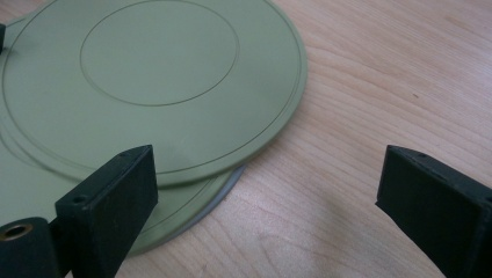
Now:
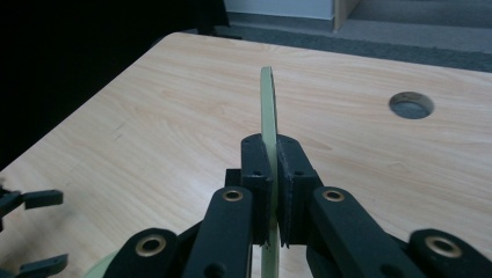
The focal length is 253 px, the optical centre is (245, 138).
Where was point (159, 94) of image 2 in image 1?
out of view
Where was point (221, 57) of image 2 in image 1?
out of view
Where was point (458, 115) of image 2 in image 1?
out of view
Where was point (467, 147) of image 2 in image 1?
out of view
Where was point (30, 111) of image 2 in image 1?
out of view
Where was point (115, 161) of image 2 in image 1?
out of view
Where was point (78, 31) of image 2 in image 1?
out of view
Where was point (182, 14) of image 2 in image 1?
out of view
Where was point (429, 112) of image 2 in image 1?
out of view
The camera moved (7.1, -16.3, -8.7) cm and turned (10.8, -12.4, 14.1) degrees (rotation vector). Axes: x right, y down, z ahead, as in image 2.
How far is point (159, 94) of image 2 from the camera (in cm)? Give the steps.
In image 1: out of view, so can't triangulate
Estimated depth ≈ 47.3 cm
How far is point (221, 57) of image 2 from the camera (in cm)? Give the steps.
In image 1: out of view, so can't triangulate
Estimated depth ≈ 50.1 cm
